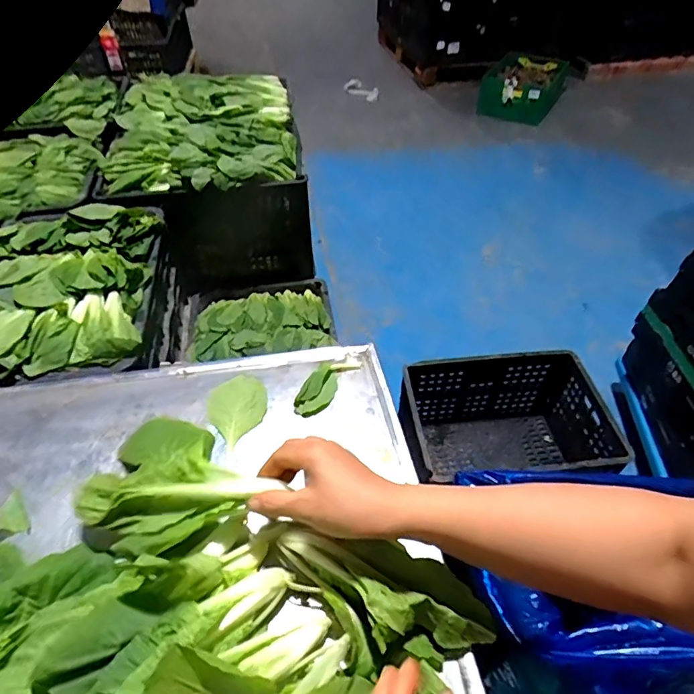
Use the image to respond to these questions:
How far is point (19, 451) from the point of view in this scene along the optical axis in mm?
503

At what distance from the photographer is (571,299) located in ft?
5.441

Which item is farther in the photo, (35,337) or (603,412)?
(603,412)

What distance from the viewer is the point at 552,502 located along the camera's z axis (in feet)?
1.148

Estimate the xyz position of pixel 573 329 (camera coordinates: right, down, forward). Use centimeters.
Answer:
(78.3, -6.1, 168.1)

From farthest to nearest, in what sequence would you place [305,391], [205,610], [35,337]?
[35,337], [305,391], [205,610]

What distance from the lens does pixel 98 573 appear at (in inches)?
16.24

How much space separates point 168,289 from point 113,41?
1.142 m

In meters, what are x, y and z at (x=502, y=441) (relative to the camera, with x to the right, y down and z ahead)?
(0.440, 0.266, 1.371)

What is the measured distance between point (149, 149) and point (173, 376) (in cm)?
74.5

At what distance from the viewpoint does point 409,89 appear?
260.7 centimetres

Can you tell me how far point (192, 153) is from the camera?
41.80 inches

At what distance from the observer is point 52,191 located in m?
1.054

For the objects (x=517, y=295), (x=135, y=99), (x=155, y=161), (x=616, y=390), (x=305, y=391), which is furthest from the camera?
(x=517, y=295)

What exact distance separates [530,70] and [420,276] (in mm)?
1126

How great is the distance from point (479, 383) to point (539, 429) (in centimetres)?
23.9

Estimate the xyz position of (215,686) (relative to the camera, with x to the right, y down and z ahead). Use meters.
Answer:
(-0.086, 0.223, 0.318)

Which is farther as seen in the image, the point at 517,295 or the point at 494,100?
the point at 494,100

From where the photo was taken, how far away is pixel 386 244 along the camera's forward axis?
2043 mm

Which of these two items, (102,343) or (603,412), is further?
(603,412)

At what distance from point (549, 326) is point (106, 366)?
57.12 inches

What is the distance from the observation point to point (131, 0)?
7.007 feet

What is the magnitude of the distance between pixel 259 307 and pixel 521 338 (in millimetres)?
1018
